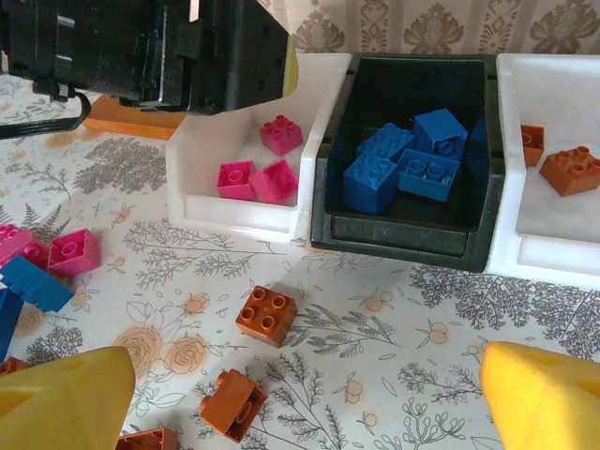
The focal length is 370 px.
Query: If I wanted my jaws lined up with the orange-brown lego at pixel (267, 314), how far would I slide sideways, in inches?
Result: Just about 1.0 in to the left.
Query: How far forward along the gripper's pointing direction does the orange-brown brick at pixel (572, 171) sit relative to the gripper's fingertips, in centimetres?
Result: 20.4 cm in the pointing direction.
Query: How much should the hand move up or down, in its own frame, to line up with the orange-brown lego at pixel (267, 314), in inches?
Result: It's 3.5 in down in the gripper's frame.
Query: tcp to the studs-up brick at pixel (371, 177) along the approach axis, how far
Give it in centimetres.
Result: Looks like 19.7 cm.
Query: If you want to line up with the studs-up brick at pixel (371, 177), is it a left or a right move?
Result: Right!
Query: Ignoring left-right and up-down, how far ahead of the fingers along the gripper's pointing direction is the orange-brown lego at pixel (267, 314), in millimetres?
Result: Close to 132 mm.
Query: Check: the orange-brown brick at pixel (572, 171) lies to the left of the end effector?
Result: no
